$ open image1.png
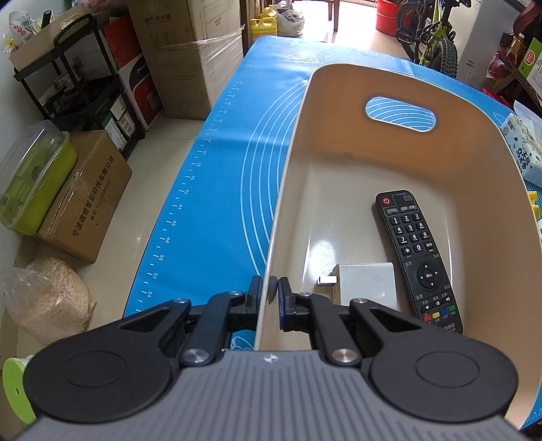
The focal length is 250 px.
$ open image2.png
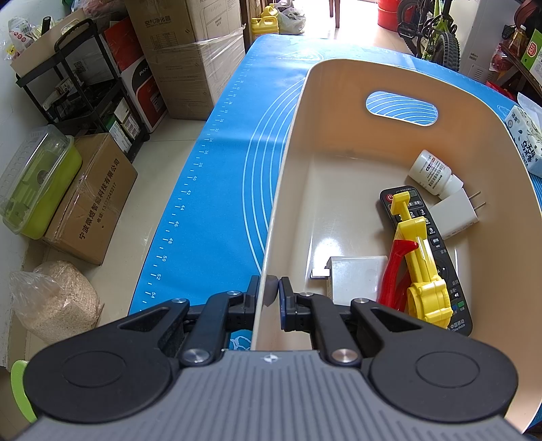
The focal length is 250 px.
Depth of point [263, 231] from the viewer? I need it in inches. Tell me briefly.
Somewhere near 9.6in.
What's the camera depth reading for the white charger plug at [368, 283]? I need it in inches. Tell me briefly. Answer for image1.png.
7.4in from the camera.
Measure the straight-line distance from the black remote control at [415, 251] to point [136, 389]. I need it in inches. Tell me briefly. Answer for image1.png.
Roughly 9.2in in a straight line.
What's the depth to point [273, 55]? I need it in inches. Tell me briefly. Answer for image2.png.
Approximately 15.7in.
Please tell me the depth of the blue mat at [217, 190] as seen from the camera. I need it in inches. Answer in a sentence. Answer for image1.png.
I'd say 10.6in.
